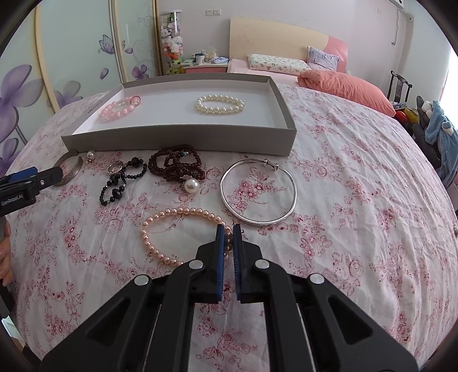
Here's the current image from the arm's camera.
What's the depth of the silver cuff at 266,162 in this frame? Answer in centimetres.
around 17.1 centimetres
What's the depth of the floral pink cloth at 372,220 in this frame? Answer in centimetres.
around 13.0 centimetres
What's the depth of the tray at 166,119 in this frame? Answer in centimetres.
around 23.1 centimetres
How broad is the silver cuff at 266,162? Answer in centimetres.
around 6.9 centimetres
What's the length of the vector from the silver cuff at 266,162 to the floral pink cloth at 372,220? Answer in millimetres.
around 128 millimetres
